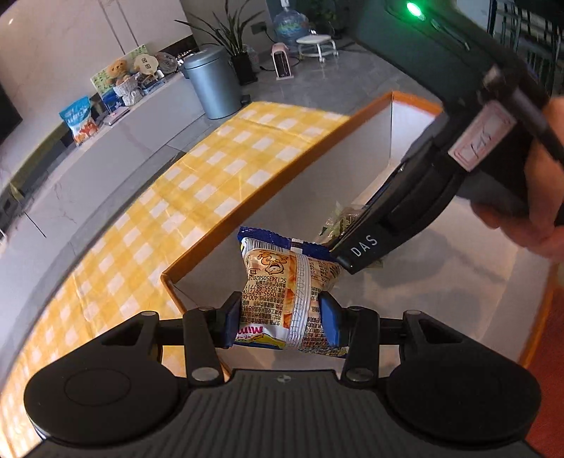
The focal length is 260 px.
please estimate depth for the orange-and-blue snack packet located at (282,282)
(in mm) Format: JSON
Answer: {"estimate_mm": 137}
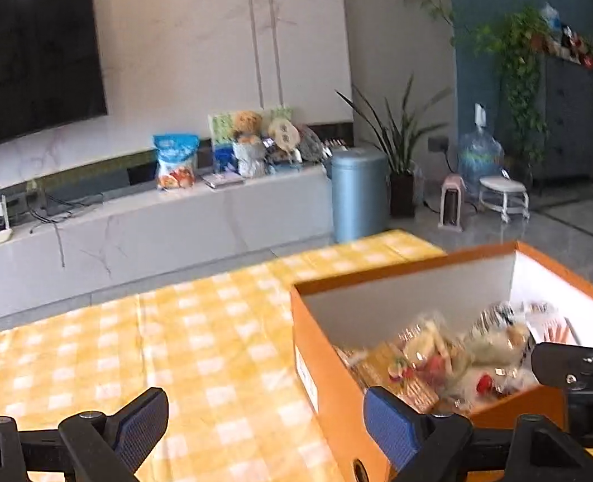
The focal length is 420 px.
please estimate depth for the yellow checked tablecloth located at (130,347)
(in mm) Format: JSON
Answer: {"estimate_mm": 497}
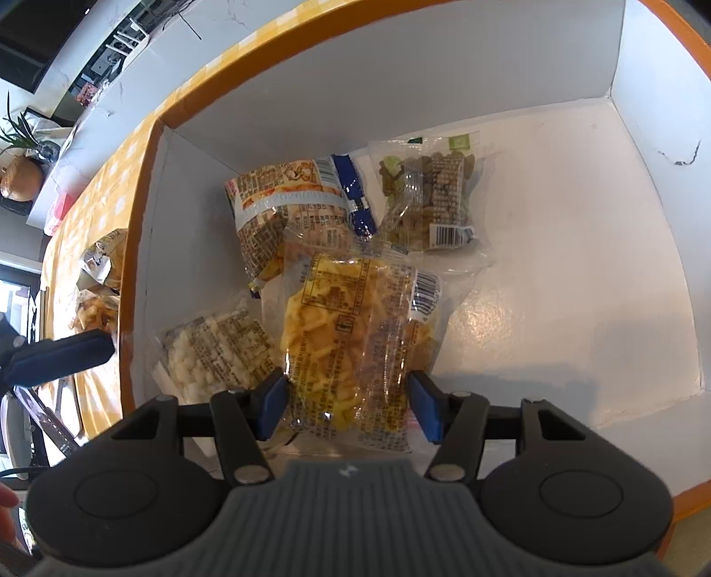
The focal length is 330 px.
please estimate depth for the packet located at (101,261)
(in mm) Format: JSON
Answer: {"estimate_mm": 257}
